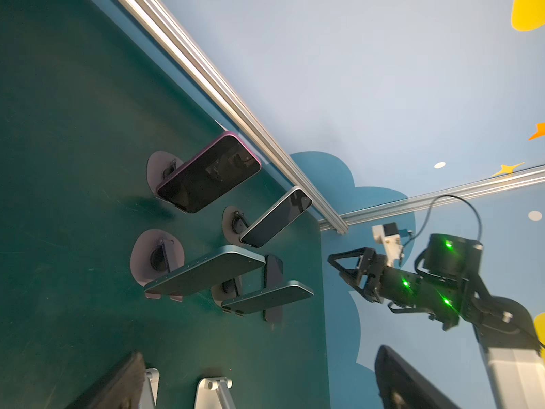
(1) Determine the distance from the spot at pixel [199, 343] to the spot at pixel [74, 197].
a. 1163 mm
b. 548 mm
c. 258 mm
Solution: c
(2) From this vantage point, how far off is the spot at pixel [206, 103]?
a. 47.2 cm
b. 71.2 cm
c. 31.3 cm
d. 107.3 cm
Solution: a
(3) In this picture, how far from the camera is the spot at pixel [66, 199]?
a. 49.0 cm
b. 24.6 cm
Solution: b
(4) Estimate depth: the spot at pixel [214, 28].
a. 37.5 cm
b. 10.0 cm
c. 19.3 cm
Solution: a
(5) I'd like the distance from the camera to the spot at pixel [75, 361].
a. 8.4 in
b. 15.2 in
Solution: a
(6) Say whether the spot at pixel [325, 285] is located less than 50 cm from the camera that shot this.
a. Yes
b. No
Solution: b
